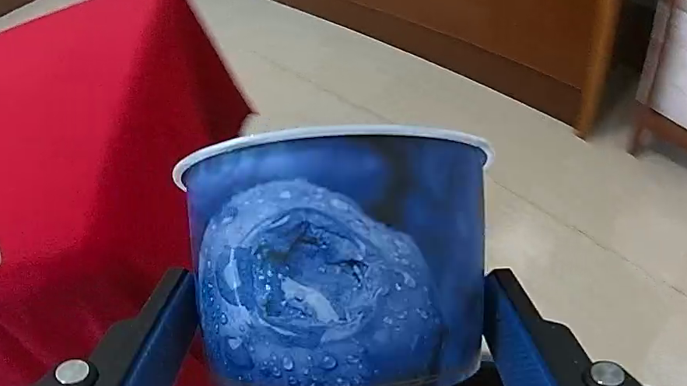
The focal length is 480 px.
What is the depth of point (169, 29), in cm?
53.5
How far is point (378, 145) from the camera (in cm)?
8.8
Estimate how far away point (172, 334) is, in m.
0.092
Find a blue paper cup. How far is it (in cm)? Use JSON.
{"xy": [338, 244], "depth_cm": 8.4}
